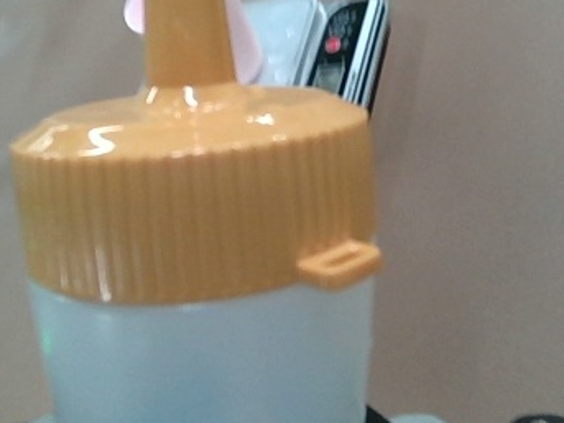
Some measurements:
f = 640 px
I'd like the distance from the camera to the bottle near (x=199, y=392).
Options: 8.9 centimetres | 32.4 centimetres | 4.7 centimetres | 17.0 centimetres
Answer: 8.9 centimetres
Which has the lower depth value, the surface at (x=122, y=339) or the surface at (x=461, y=198)?
Options: the surface at (x=122, y=339) | the surface at (x=461, y=198)
Answer: the surface at (x=122, y=339)
What's the z-distance of the surface at (x=548, y=56) from the camera?
Options: 40.3 centimetres | 80.3 centimetres
Answer: 40.3 centimetres
How far is the bottle near (x=199, y=392) located from the surface at (x=548, y=56)?
Options: 38.6 centimetres | 19.7 centimetres
Answer: 38.6 centimetres
